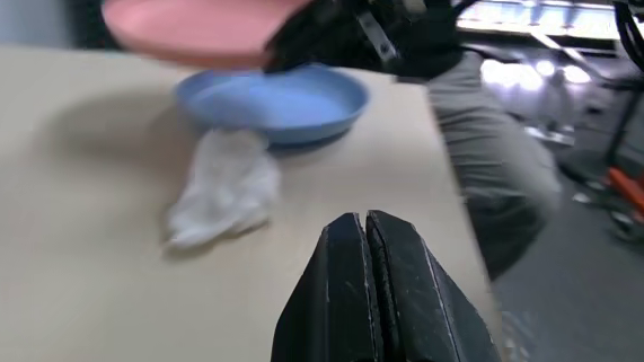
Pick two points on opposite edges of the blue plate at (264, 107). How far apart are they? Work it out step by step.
Real size ≈ 17.4 cm
Endpoints: (186, 113), (366, 101)
Apparent size = √((366 - 186)² + (113 - 101)²) = 180 px
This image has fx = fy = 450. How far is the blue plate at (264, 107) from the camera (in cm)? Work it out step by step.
Depth = focal length × real size / apparent size = 450 × 17.4 / 180 = 43.5 cm
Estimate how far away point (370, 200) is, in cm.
32.3
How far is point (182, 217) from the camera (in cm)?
27.2
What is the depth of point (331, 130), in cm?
38.7
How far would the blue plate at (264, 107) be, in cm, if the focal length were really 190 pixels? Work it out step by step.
Depth = focal length × real size / apparent size = 190 × 17.4 / 180 = 18.4 cm
